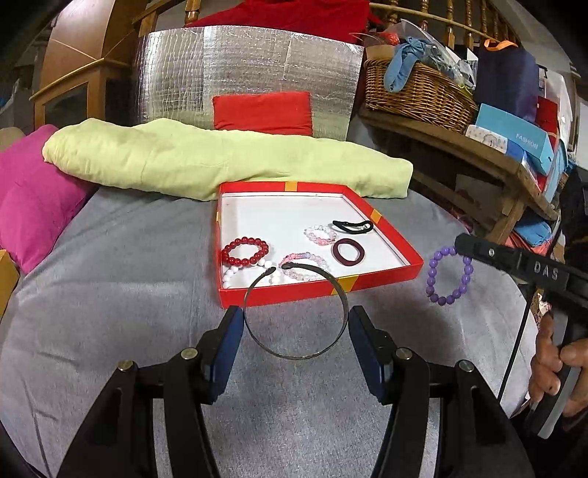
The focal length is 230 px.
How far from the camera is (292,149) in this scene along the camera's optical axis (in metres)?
0.483

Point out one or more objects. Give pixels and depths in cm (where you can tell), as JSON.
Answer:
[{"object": "thin silver bangle", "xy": [294, 355]}, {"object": "maroon hair tie", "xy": [348, 252]}, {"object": "red bead bracelet", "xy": [244, 251]}, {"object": "pink cushion", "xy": [33, 195]}, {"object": "black hair tie", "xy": [353, 226]}, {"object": "green folded cloth", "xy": [206, 162], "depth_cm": 36.3}]

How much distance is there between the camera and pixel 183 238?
1.003ft

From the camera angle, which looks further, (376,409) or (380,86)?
(380,86)

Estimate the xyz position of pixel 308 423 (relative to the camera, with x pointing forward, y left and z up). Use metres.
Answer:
(0.140, -0.012, -0.134)

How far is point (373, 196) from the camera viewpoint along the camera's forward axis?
20.78 inches

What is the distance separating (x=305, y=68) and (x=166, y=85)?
608 mm

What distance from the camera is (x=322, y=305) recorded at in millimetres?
242

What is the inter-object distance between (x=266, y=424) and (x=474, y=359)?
0.249 metres

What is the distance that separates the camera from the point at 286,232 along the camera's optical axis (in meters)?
0.339

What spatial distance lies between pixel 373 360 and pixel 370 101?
0.944 m

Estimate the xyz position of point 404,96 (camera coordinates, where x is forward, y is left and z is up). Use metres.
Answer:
(0.574, -0.383, 0.542)

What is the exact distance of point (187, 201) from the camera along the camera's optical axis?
15.46 inches

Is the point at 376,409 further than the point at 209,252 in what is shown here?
No

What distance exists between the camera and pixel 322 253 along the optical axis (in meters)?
0.308

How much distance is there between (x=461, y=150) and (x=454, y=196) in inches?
11.24

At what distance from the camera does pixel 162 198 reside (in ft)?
1.277

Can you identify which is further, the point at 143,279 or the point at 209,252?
the point at 209,252
